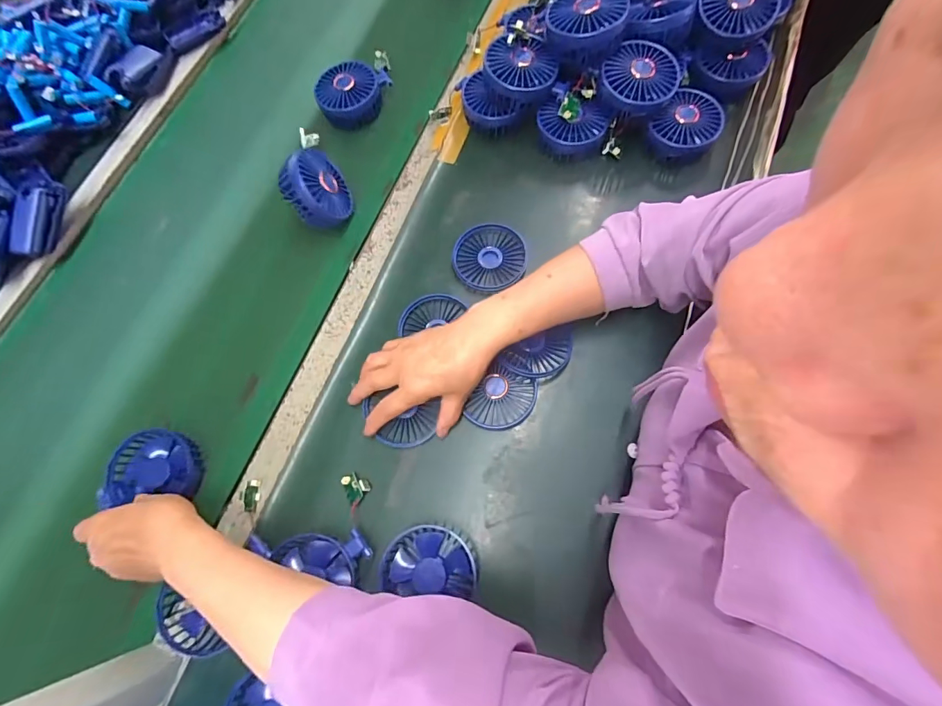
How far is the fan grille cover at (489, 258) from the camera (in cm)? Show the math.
Edges: (451, 258), (526, 258)
Physical size ≈ 9.1 cm
Size in pixels = 526 − 451 = 75 px
Focal length ≈ 430 px
Distance from the camera = focal length × physical size ÷ size in pixels = 430 × 9.1 ÷ 75 = 52.2 cm
